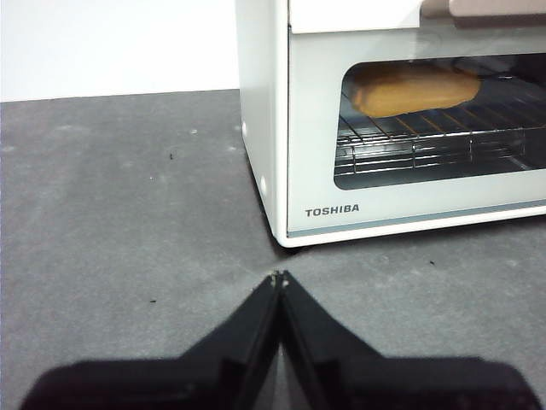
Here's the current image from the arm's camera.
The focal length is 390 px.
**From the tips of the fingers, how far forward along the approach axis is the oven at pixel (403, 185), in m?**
0.161 m ahead.

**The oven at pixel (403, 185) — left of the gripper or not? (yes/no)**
no

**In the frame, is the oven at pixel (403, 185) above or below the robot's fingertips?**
In the frame, the oven at pixel (403, 185) is above the robot's fingertips.

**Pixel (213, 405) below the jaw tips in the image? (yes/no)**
Yes.

